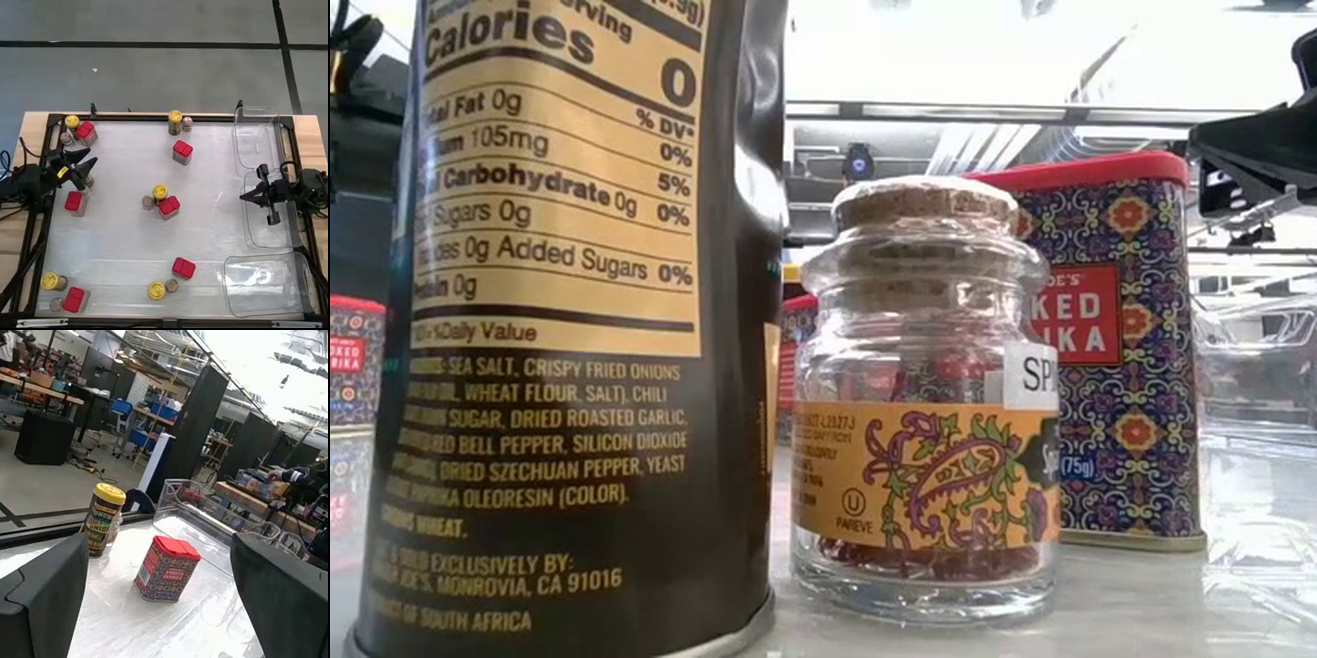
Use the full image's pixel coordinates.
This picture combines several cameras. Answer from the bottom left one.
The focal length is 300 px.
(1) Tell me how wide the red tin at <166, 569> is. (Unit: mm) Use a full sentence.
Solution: A gripper closing on the red tin at <166, 569> needs an opening of about 70 mm.
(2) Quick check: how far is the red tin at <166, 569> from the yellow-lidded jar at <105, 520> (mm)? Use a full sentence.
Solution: distance from the red tin at <166, 569> to the yellow-lidded jar at <105, 520> is roughly 114 mm
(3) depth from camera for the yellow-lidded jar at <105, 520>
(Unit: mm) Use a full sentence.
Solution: The z-distance from the camera to the yellow-lidded jar at <105, 520> is 438 mm.
